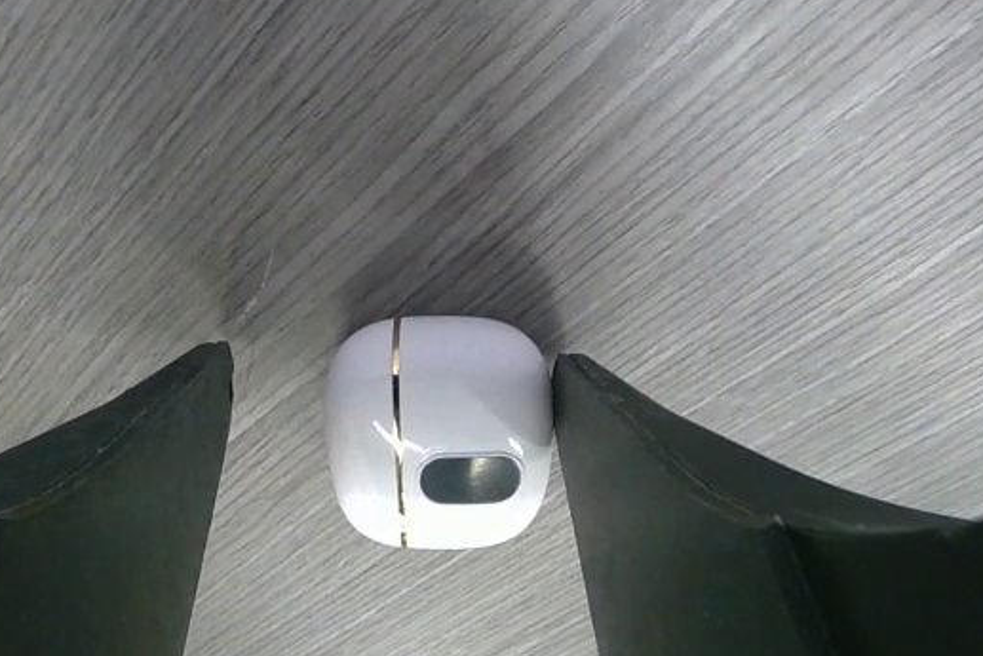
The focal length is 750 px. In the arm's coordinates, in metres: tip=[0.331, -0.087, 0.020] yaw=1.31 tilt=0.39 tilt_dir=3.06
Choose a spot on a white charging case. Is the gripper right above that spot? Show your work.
White charging case: pixel (440, 402)
Where the gripper would land: (388, 368)
Error right in the picture ≈ 0.011 m
Error up in the picture ≈ 0.003 m
Picture right, in the arm's axes = (cos(yaw), sin(yaw)) = (cos(1.31), sin(1.31)) = (0.258, 0.966)
Picture up, in the arm's axes = (-sin(yaw), cos(yaw)) = (-0.966, 0.258)
Move = error right × picture right + error up × picture up = 0.011 × (0.258, 0.966) + 0.003 × (-0.966, 0.258) = (0.000, 0.011) m
Goal = tip + move = (0.331, -0.087) + (0.000, 0.011) = (0.331, -0.076) m
Distance to move = √(0.000² + 0.011²) = 0.011 m
Lined up (within 0.02 m)? 0.011 < 0.02, so yes
